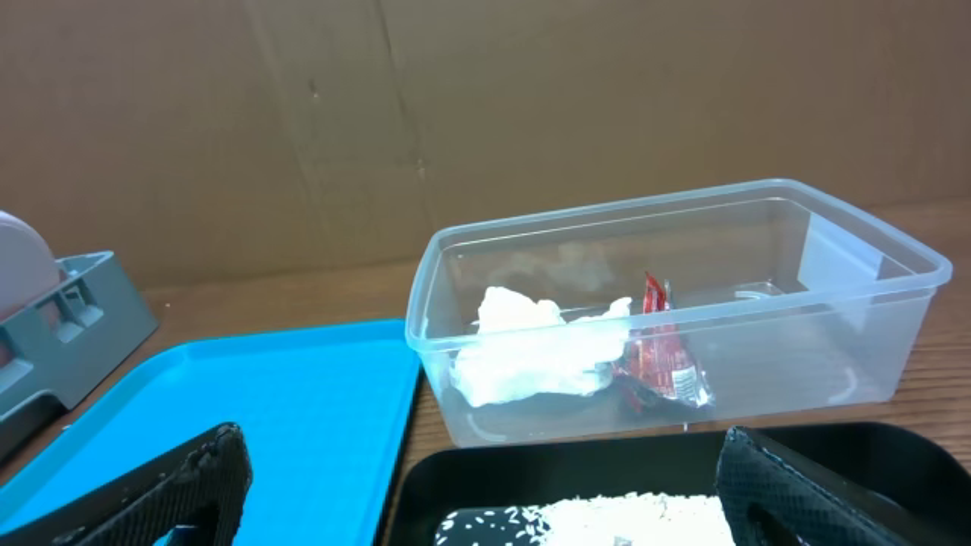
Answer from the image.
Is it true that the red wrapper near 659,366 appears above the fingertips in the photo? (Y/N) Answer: Y.
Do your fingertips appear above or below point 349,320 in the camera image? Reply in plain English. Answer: In the camera image, the fingertips are below point 349,320.
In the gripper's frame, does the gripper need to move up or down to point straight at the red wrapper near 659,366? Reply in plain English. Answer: In the end effector's frame, the vertical direction toward the red wrapper near 659,366 is down.
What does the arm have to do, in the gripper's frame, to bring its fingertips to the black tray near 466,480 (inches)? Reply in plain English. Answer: To touch the black tray near 466,480, the robot must shift its gripper 0.4 in to the left, 6.3 in down and 5.5 in forward.
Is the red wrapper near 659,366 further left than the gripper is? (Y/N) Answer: N
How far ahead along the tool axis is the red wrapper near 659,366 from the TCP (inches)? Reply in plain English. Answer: For the fingertips to be even with the red wrapper near 659,366, the arm must advance 6.8 in.
